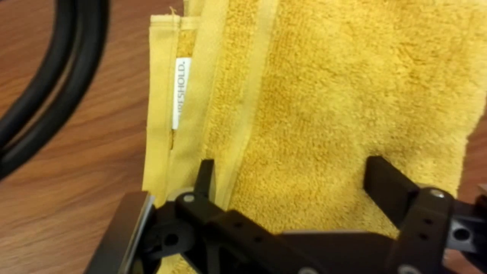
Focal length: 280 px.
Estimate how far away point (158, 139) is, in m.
0.17
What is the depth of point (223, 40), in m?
0.16
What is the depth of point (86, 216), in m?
0.20
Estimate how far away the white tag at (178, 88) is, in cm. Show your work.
Real size ≈ 4.2 cm
Endpoints: (172, 128), (184, 57)
Size in pixels = √((184 - 172)² + (128 - 57)²) = 72 px
Depth = focal length × real size / size in pixels = 280 × 4.2 / 72 = 16.3 cm
